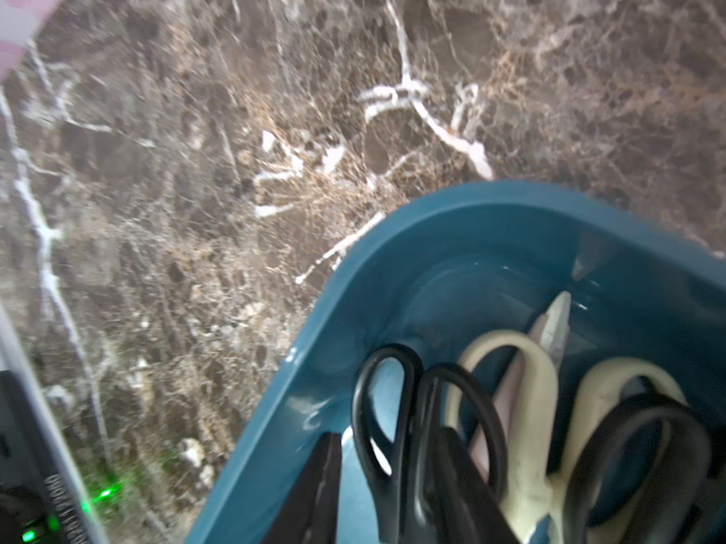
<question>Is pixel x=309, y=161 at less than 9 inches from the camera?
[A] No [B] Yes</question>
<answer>B</answer>
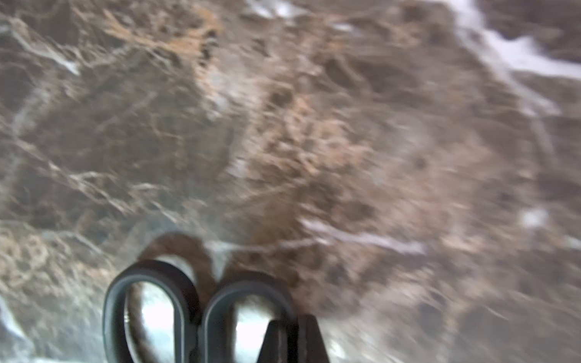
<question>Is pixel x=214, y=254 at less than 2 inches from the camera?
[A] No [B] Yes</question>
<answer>A</answer>
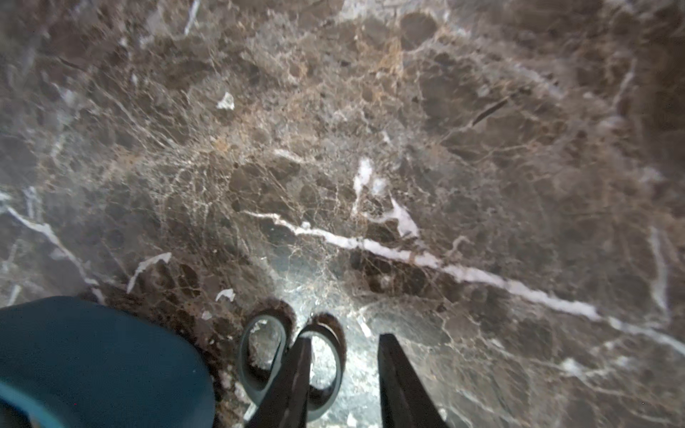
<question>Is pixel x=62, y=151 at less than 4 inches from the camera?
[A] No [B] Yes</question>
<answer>A</answer>
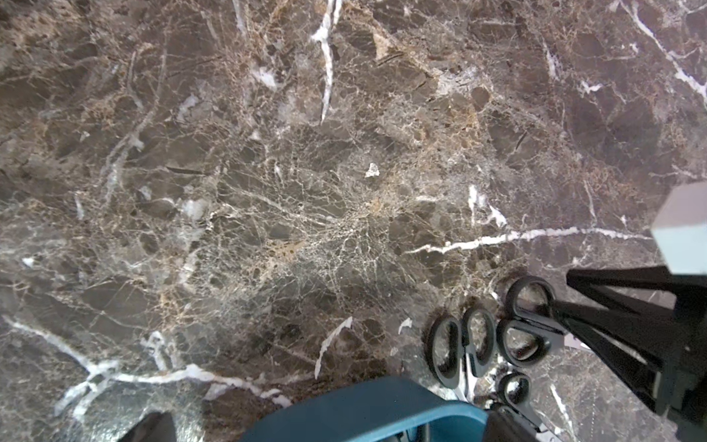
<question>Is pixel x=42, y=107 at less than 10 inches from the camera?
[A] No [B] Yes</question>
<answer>B</answer>
